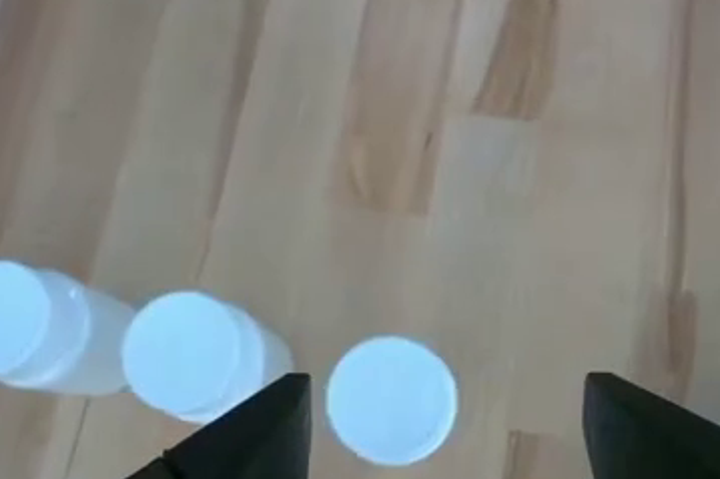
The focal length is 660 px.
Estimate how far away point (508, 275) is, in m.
0.27
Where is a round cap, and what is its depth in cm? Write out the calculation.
Position in the image: (394, 389)
Opposite edges: (327, 401), (456, 401)
Size in pixels = 456 − 327 = 129 px
Actual size ≈ 3.7 cm
Depth = focal length × actual size / size in pixels = 660 × 3.7 / 129 = 18.9 cm
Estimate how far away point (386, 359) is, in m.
0.19
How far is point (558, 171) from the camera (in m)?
0.28
